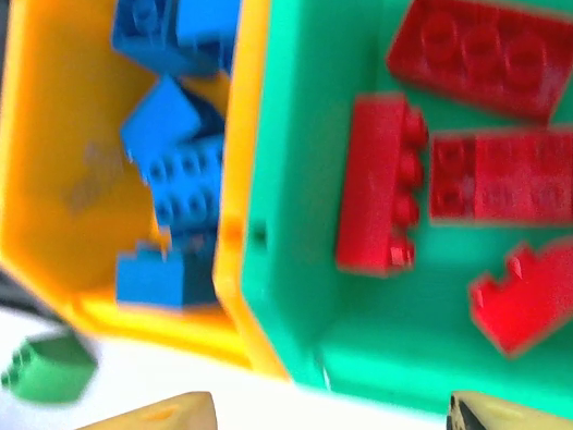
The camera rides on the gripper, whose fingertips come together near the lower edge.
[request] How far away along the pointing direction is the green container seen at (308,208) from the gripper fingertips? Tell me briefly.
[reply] Something like 0.06 meters.
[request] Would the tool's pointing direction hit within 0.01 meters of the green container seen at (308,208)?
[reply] Nope.
